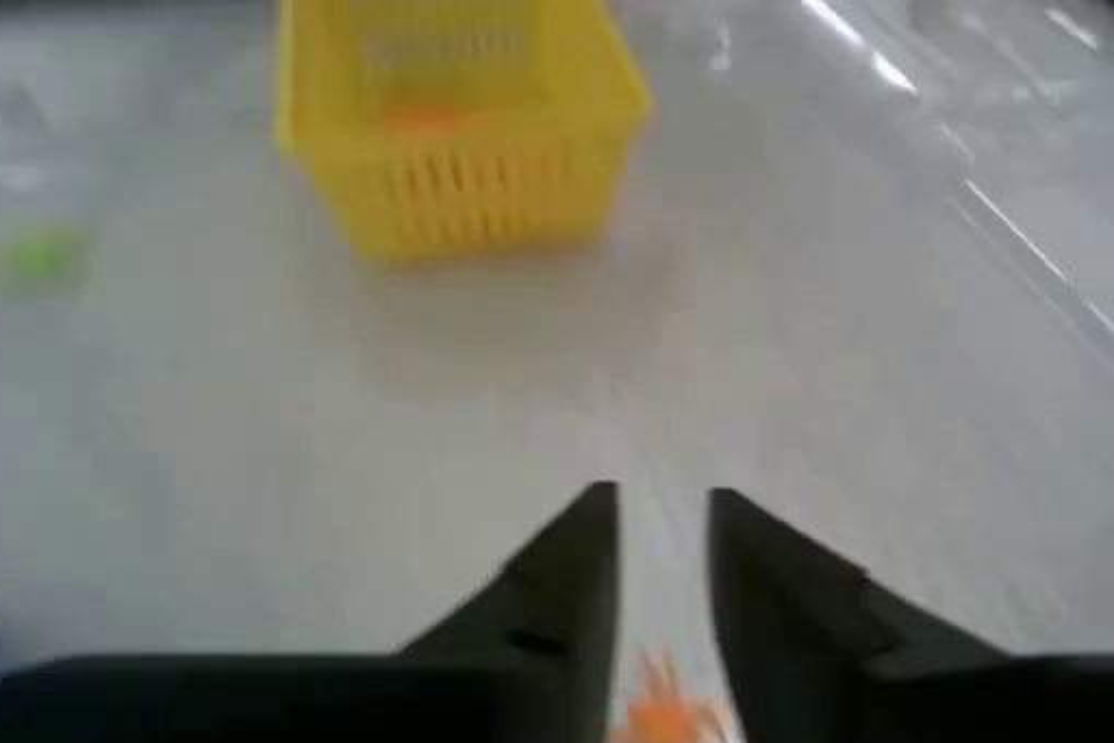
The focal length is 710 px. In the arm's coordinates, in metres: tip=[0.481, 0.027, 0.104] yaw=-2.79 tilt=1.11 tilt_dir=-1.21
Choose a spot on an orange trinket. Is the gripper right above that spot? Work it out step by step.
Orange trinket: at (663, 720)
Where the gripper would land: (656, 701)
Error right in the picture ≈ 0.002 m
Error up in the picture ≈ -0.004 m
Picture right, in the arm's axes = (cos(yaw), sin(yaw)) = (cos(-2.79), sin(-2.79)) = (-0.939, -0.344)
Picture up, in the arm's axes = (-sin(yaw), cos(yaw)) = (0.344, -0.939)
Move = error right * picture right + error up * picture up = 0.002 * (-0.939, -0.344) + (-0.004) * (0.344, -0.939) = (-0.003, 0.003) m
Goal = tip + move = (0.481, 0.027) + (-0.003, 0.003) = (0.478, 0.030) m
Distance to move = sqrt((-0.003)^2 + 0.003^2) = 0.004 m
Lined up (within 0.02 m)? 0.004 < 0.02, so yes
